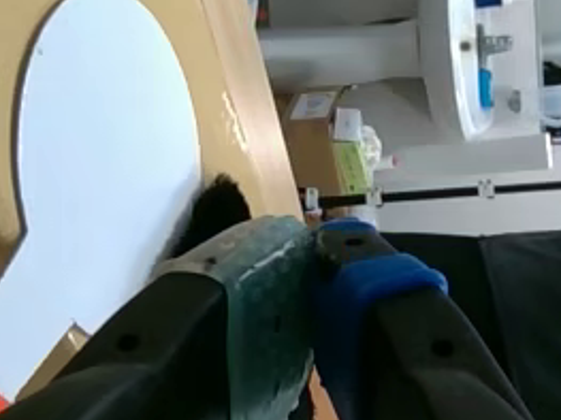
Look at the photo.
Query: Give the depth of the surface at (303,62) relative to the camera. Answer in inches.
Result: approx. 87.7 in
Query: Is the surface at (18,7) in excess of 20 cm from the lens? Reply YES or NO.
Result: NO
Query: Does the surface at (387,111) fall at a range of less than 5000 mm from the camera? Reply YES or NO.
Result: YES
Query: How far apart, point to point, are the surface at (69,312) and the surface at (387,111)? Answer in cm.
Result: approx. 212.2 cm
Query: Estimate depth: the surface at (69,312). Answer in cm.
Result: approx. 15.8 cm
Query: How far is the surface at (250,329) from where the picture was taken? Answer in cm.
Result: approx. 10.7 cm
